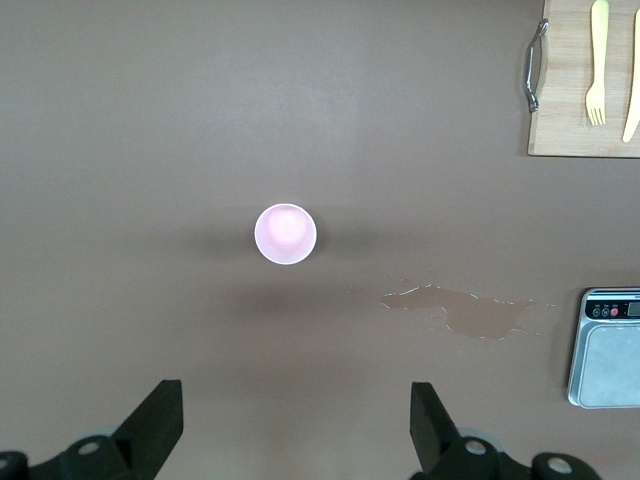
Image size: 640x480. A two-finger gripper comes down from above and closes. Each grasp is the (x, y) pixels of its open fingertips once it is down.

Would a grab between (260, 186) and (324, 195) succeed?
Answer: No

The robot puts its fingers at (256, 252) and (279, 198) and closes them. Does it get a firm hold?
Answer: Yes

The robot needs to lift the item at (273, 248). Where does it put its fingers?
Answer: [[253, 227], [318, 236]]

